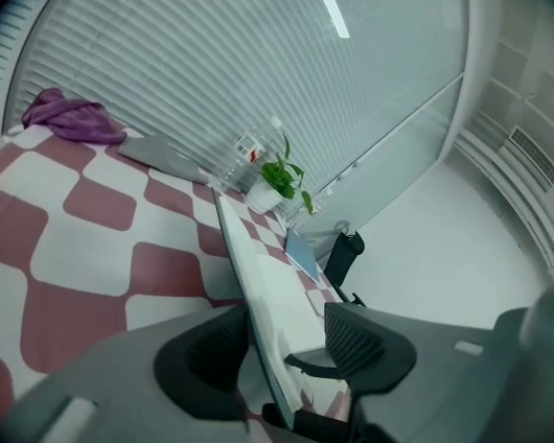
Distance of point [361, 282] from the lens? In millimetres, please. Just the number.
1512
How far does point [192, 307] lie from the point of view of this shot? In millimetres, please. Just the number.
145
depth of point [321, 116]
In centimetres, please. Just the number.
46.8
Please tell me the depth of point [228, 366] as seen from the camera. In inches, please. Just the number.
2.7
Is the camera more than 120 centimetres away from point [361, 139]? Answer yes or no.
no
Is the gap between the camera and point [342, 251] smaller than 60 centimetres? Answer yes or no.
no
